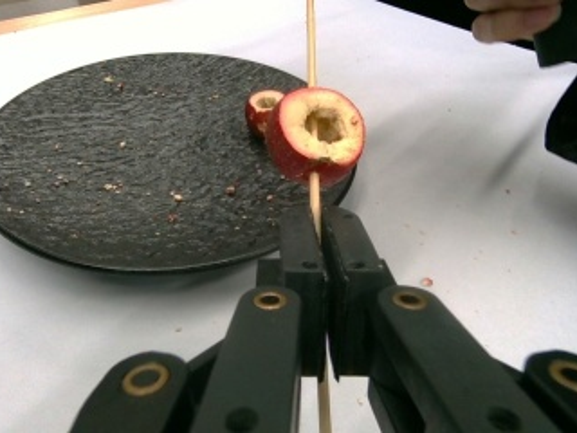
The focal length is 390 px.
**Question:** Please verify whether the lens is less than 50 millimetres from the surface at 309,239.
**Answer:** No.

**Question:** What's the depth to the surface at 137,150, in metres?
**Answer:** The depth is 0.227 metres.

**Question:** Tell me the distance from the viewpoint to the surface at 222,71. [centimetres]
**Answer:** About 29.0 centimetres.

